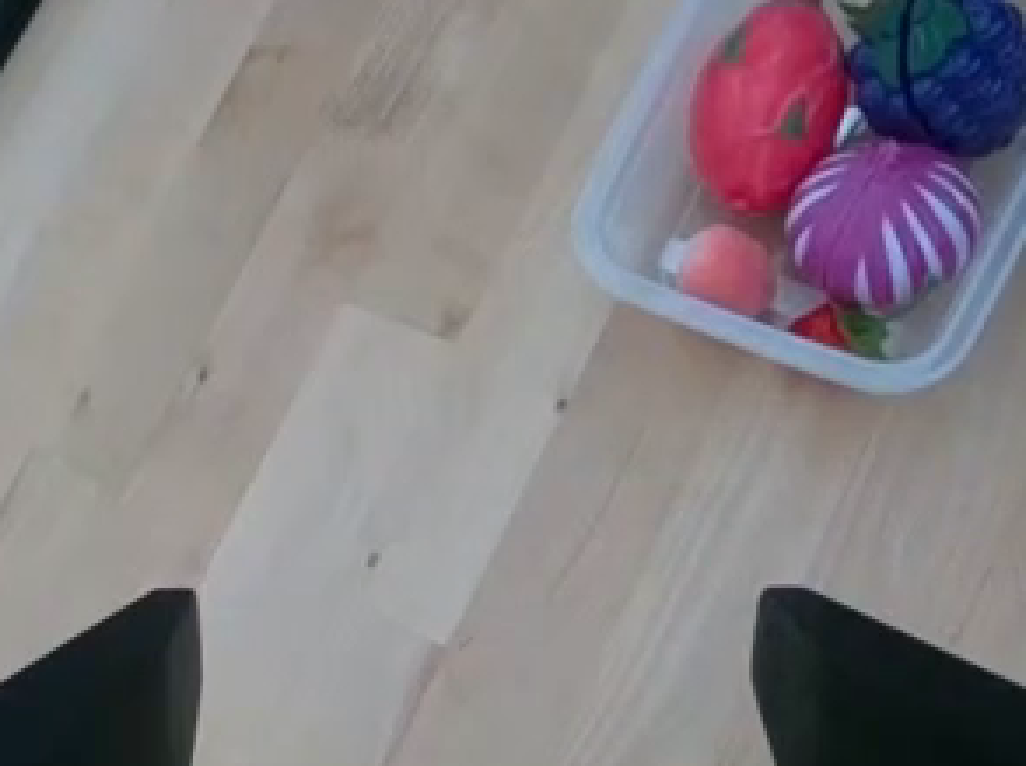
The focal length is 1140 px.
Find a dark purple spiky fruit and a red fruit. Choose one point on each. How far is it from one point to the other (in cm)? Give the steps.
Dark purple spiky fruit: pixel (947, 43), depth ≈ 32.6 cm
Red fruit: pixel (768, 89), depth ≈ 34.7 cm
Gap in the image plane ≈ 4.5 cm
Depth gap = 34.7 − 32.6 = 2.1 cm
Total distance = √(gap in the image plane² + depth gap²) = √(4.5² + 2.1²) = 5.0 cm
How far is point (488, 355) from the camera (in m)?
0.401
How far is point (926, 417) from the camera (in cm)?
35.5
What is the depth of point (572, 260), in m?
0.401
